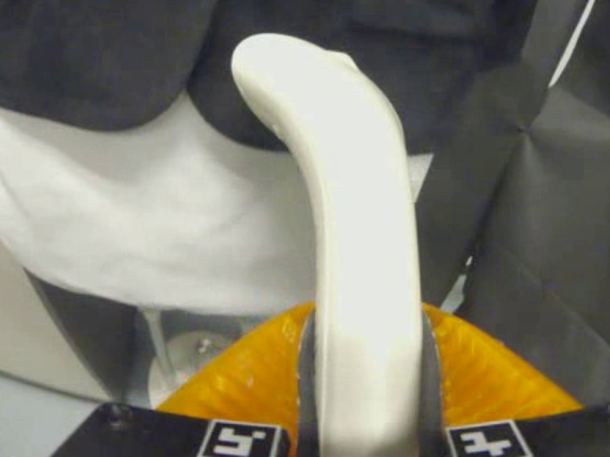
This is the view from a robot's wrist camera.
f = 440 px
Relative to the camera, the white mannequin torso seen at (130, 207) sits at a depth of 29.3 cm.
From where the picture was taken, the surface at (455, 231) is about 100.1 cm away.
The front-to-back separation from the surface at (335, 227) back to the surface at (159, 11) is 8.7 cm.
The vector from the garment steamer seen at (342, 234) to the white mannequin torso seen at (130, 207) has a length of 21.7 cm.
